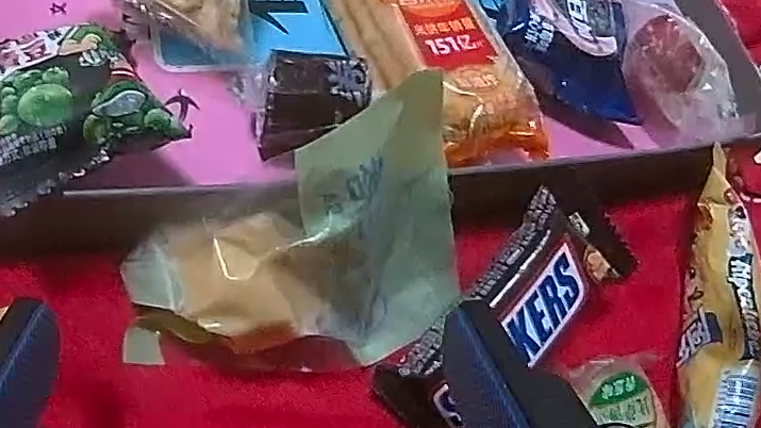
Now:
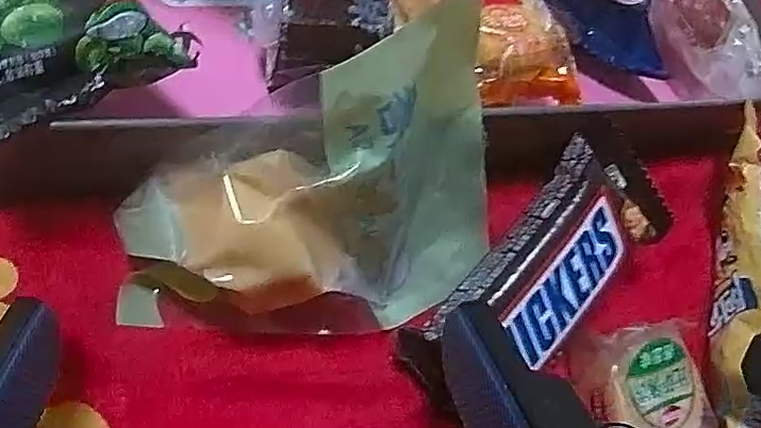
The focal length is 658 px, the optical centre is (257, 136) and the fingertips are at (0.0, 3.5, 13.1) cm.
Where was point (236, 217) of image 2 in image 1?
[225, 274]
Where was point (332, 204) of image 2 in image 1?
[309, 261]
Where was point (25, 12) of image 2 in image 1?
[38, 92]
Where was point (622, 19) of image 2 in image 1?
[595, 70]
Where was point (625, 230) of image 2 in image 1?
[587, 273]
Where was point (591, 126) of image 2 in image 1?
[556, 178]
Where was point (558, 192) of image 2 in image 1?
[523, 240]
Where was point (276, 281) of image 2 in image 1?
[260, 327]
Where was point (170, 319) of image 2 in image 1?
[170, 358]
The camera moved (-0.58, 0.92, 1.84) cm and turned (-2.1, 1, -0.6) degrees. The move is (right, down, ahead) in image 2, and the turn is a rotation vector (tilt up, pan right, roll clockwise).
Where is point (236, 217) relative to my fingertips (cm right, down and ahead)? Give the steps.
Match in image 1: (225, 274)
Lens distortion: small
Corrected for the turn = (225, 274) rotated by (2.1, -1, 0.6) degrees = (212, 249)
Parallax in y = 249 - 217 = 32 px
Pixels from centre = 249 - 136 = 113 px
Depth = (focal length × move down - pixels from centre × move ahead) / parallax = (658 × 0.92 - 113 × 1.84) / 32 = (605.36 - 207.92) / 32 = 397.44 / 32 = 12.4 cm
Right of the camera = (x - centre x) × depth / focal length = (236 - 257) × 12.4 / 658 = -0.4 cm
Down from the camera = (y - centre y) × depth / focal length = (217 - 136) × 12.4 / 658 = 1.5 cm
Offset = (right, down, depth) - fingertips = (-0.4, 1.5, 12.4) - (0.0, 3.5, 13.1) = (-0.4, -2.0, -0.7) cm
Between the fingers? no
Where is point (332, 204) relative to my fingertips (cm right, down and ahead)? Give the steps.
Match in image 1: (309, 261)
Lens distortion: small
Corrected for the turn = (309, 261) rotated by (2.1, -1, 0.6) degrees = (296, 237)
Parallax in x = 296 - 332 = -36 px
Pixels from centre = 296 - 257 = 39 px
Depth = (focal length × move right - pixels from centre × move ahead) / parallax = (658 × (-0.58) - 39 × 1.84) / (-36) = (-381.64 - 71.76) / (-36) = -453.4 / (-36) = 12.6 cm
Right of the camera = (x - centre x) × depth / focal length = (332 - 257) × 12.6 / 658 = 1.4 cm
Down from the camera = (y - centre y) × depth / focal length = (204 - 136) × 12.6 / 658 = 1.3 cm
Offset = (right, down, depth) - fingertips = (1.4, 1.3, 12.6) - (0.0, 3.5, 13.1) = (1.4, -2.2, -0.5) cm
Between the fingers? no
